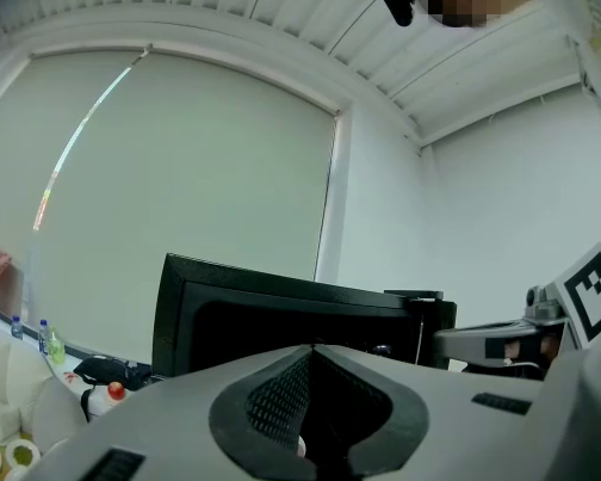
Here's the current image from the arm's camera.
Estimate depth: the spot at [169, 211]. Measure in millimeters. Its depth is about 800 millimeters.
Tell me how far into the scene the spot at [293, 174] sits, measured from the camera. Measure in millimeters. Depth: 1148 millimeters.
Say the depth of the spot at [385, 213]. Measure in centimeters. Depth: 119.9 centimeters.
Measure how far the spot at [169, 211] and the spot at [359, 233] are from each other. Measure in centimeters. Roughly 104.5 centimeters.
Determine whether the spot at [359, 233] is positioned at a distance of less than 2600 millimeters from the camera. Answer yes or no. yes
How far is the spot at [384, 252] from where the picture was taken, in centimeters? I'd estimate 113.2 centimeters.
